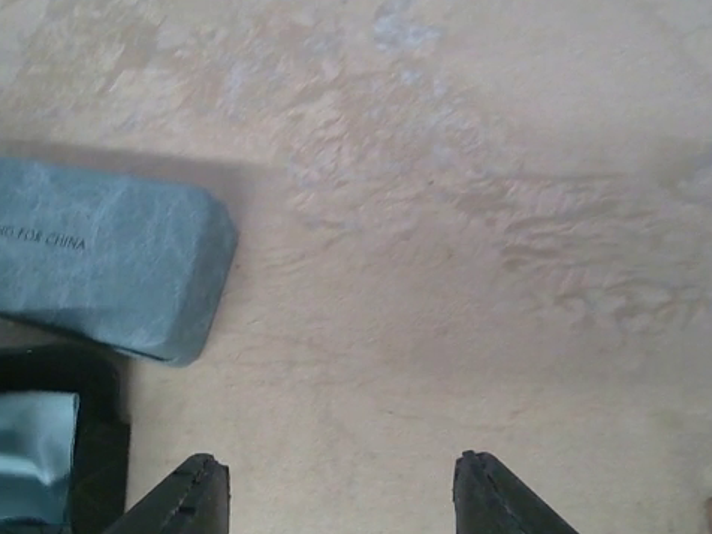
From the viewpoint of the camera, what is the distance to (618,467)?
197 millimetres

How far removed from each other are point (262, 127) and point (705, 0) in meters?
0.190

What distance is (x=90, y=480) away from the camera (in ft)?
0.683

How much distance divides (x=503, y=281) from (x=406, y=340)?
4.3 cm

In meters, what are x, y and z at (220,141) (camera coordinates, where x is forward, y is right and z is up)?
(0.267, -0.062, 0.057)

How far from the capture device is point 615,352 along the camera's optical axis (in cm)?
20.8

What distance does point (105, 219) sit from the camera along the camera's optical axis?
22.5 centimetres

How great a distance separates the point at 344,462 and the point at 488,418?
2.16 inches

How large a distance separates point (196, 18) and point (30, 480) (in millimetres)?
224

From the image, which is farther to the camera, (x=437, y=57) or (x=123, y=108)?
(x=123, y=108)

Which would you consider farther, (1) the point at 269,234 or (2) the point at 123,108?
(2) the point at 123,108

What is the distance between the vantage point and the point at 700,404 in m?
0.198

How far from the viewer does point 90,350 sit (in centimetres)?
22.4

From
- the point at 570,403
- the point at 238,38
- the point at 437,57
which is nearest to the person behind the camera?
the point at 570,403

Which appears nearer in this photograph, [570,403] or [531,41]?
[570,403]

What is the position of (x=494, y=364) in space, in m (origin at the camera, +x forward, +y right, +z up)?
(0.215, 0.050, -0.036)

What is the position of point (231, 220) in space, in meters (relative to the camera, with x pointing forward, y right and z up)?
(0.253, -0.054, 0.020)

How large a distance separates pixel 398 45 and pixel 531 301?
129mm

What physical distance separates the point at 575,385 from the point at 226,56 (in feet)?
0.698

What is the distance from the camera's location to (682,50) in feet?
0.780

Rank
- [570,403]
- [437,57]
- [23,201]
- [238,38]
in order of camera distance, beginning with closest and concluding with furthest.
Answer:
[570,403]
[23,201]
[437,57]
[238,38]

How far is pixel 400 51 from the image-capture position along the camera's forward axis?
26.3 cm

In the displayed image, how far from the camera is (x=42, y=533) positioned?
193 millimetres
